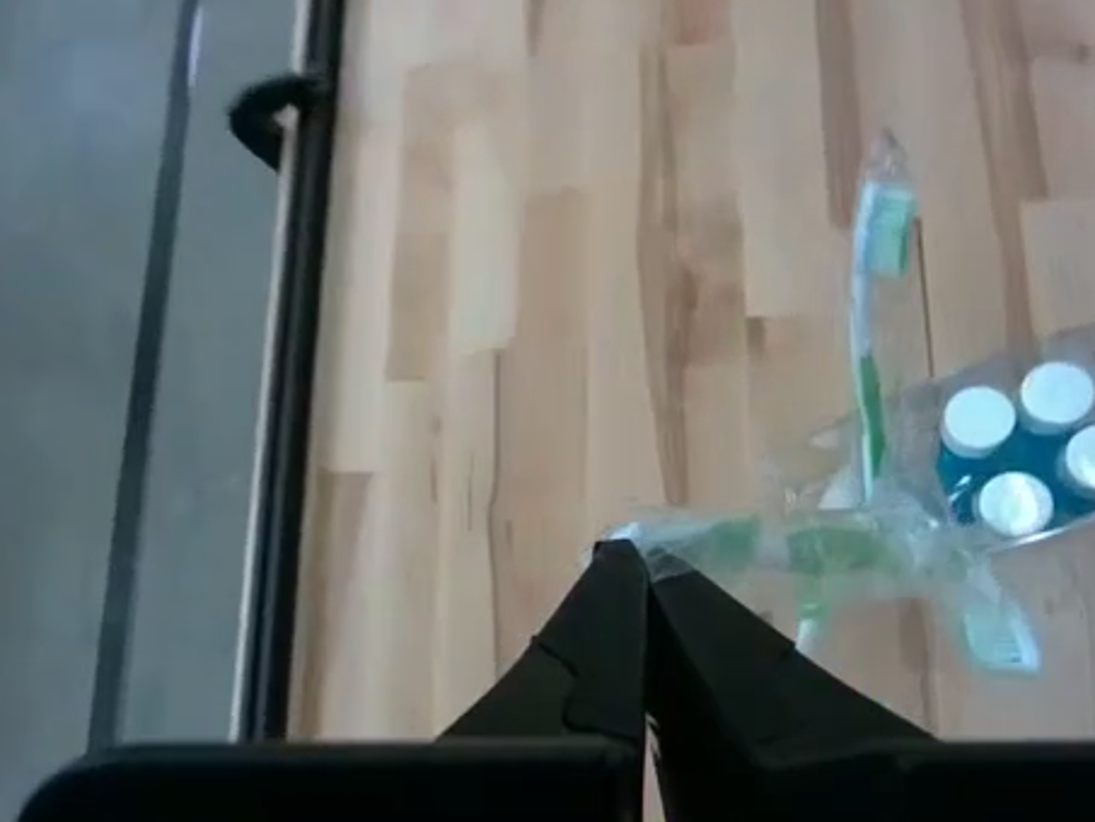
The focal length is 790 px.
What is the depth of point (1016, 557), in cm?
34.6
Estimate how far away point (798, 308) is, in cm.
40.2
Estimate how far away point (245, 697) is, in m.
0.453
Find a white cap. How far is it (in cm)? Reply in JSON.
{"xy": [977, 412], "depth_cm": 27.5}
